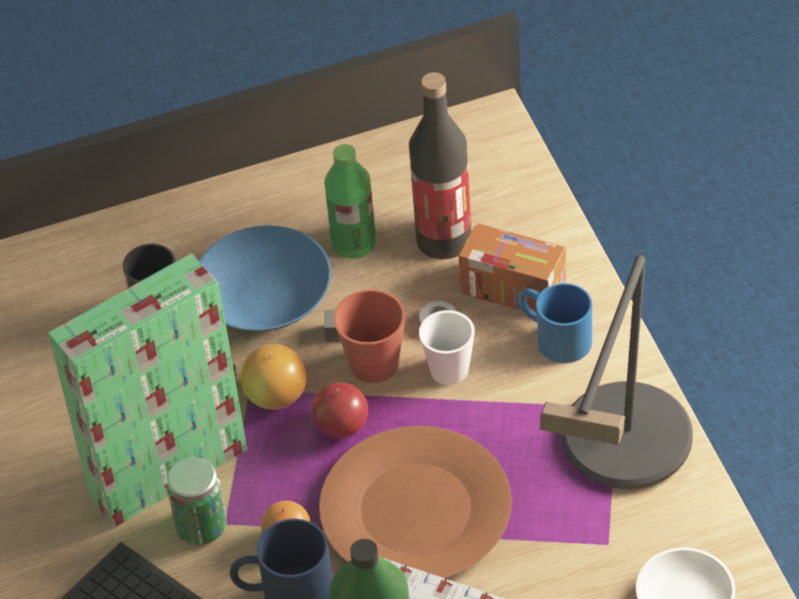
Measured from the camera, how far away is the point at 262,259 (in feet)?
11.394

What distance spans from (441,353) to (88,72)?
1968mm

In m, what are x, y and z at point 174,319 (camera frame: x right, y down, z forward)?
(-0.264, 0.024, 3.022)

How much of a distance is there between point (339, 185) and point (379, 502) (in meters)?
0.442

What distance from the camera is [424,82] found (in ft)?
10.698

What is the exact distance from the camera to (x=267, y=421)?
3.305 metres

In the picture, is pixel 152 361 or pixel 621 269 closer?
pixel 152 361

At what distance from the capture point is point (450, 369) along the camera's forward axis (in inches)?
129.74

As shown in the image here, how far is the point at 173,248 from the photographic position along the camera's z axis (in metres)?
3.508

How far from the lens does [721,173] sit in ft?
15.660

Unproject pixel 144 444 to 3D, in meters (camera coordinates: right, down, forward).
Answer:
(-0.311, 0.177, 3.139)

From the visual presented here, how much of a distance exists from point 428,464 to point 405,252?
0.362 metres

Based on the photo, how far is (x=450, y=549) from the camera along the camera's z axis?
3.151m

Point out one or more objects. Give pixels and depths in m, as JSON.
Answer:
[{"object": "plate", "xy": [418, 499], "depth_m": 3.206}]

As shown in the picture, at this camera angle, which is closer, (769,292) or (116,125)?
(769,292)

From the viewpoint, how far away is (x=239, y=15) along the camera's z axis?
5125 millimetres

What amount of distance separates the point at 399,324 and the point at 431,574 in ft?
1.290

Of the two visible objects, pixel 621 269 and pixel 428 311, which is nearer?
pixel 428 311
